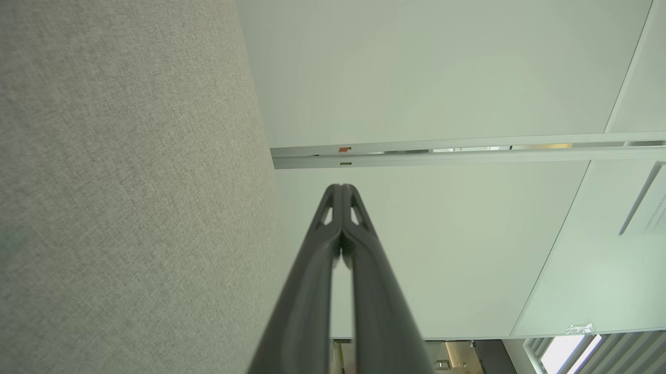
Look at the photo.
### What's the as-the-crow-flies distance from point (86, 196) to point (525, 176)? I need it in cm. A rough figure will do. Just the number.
97

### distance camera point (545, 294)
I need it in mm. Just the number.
1004

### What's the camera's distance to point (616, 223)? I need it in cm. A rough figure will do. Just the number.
83

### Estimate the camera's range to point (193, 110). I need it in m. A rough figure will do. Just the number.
0.23

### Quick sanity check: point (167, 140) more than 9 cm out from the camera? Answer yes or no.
Yes

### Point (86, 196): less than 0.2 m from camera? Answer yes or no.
Yes

